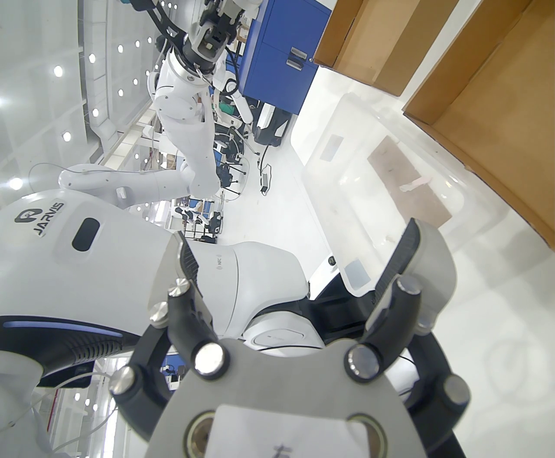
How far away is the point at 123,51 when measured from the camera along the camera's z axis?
4.05 m

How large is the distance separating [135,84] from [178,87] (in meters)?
6.43

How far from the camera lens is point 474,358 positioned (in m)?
0.23

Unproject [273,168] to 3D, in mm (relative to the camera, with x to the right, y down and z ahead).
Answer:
(-142, -654, 2671)

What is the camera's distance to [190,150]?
0.47 meters

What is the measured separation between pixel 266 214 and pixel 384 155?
2240 millimetres

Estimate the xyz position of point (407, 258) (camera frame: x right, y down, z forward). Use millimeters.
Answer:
(48, 15, 82)

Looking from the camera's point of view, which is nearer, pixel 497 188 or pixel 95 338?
pixel 497 188

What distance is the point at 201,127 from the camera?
440 millimetres

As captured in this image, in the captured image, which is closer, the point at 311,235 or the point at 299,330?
the point at 299,330

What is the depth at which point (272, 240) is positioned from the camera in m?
2.34

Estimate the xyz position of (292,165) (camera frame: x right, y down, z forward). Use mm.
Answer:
(86, -585, 2258)

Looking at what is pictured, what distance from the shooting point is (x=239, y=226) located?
3.44 metres

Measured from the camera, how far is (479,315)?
0.24 metres

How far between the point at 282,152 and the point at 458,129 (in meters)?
2.35

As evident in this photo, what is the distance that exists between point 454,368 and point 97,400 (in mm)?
5116

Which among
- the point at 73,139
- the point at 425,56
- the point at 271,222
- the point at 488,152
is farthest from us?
the point at 73,139

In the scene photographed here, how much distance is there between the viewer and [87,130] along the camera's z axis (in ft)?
12.66

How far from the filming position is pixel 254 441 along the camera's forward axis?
0.04 meters

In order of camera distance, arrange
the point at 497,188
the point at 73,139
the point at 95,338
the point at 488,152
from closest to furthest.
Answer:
the point at 497,188
the point at 488,152
the point at 95,338
the point at 73,139

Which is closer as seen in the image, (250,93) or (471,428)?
(471,428)

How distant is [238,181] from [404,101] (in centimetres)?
358.8

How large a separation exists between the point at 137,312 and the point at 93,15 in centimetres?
550.9
